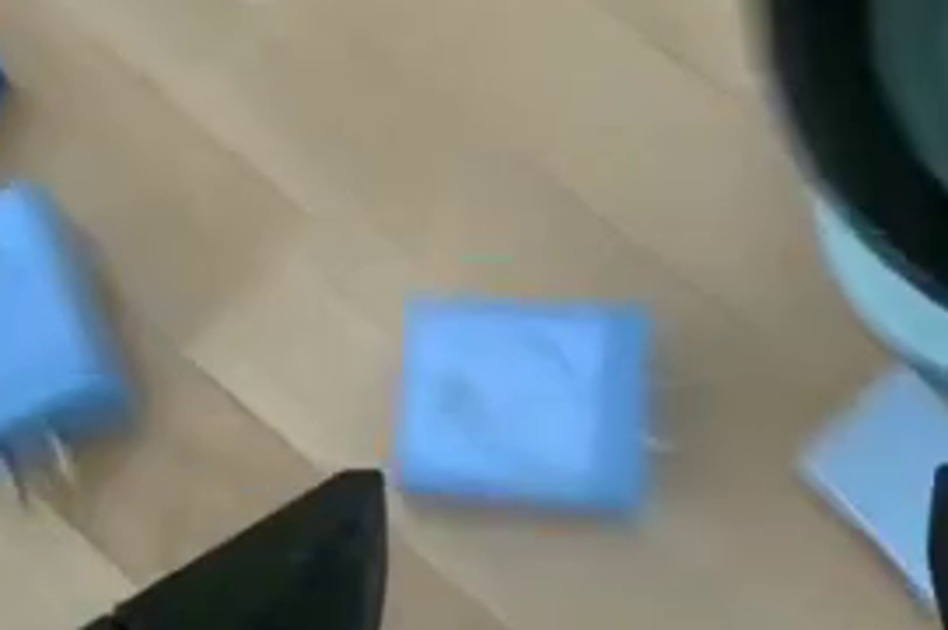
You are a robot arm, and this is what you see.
For the pale blue block near (x=526, y=369), the width is 5.5 centimeters.
